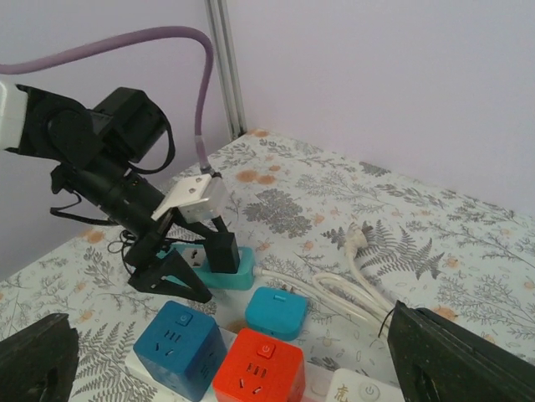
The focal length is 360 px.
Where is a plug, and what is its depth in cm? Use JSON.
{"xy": [259, 376], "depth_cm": 28.5}
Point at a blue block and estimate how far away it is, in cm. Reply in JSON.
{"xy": [277, 309], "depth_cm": 41.6}
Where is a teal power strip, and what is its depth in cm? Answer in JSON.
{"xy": [237, 280], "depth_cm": 45.4}
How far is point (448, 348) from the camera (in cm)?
7.4
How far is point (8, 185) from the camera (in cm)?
56.8
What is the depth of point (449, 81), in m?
0.47
